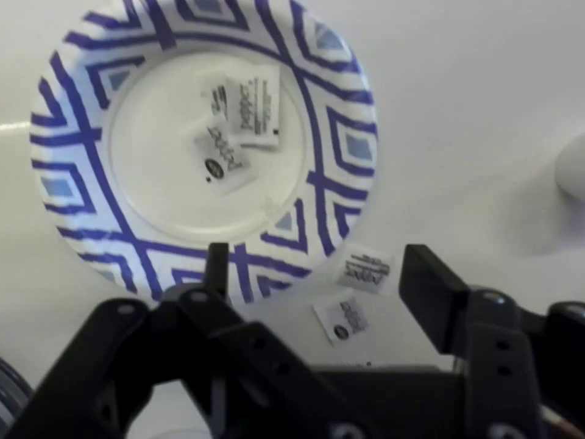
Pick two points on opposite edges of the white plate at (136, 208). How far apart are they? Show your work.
Actual size: about 14.7 cm
Edges: (31, 151), (376, 151)
Size in pixels = 376 - 31 = 345 px
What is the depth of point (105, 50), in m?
0.18
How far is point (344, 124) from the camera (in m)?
0.20
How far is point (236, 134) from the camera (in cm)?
21.9
